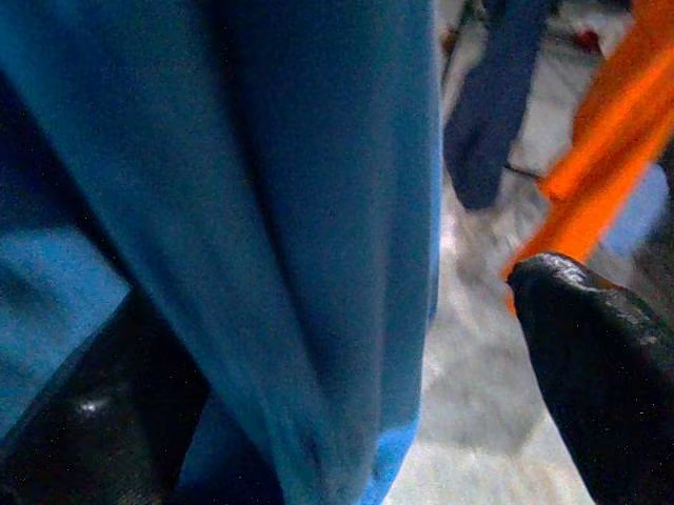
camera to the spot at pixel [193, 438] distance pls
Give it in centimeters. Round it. 7 cm
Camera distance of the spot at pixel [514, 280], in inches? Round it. 4 in
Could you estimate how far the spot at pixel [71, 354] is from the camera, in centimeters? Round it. 6 cm
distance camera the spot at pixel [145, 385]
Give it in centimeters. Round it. 6 cm
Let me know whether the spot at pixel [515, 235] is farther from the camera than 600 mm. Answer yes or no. yes
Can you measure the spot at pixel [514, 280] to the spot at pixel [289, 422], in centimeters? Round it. 7 cm
